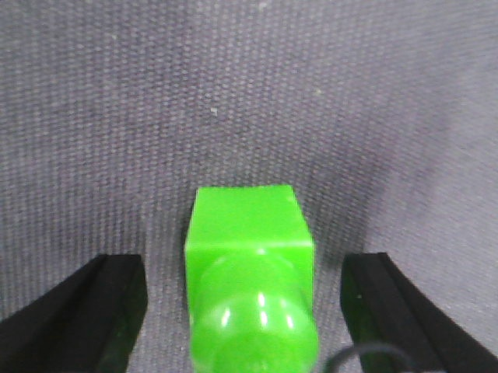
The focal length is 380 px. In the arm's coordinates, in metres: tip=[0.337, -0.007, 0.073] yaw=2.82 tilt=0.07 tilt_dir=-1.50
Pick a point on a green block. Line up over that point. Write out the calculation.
Green block: pixel (245, 221)
Spot straight below the gripper: (239, 252)
Gap right in the picture: about 0.002 m
Gap up in the picture: about 0.023 m
Picture right, in the arm's axes = (cos(yaw), sin(yaw)) = (cos(2.82), sin(2.82)) = (-0.949, 0.316)
Picture up, in the arm's axes = (-sin(yaw), cos(yaw)) = (-0.316, -0.949)
Move = gap right * picture right + gap up * picture up = 0.002 * (-0.949, 0.316) + 0.023 * (-0.316, -0.949) = (-0.009, -0.021) m
Target = tip + move = (0.337, -0.007) + (-0.009, -0.021) = (0.328, -0.028) m
Length of the move = sqrt((-0.009)^2 + (-0.021)^2) = 0.023 m
Lined up to begin with (within 0.02 m)? 0.023 >= 0.02, so no
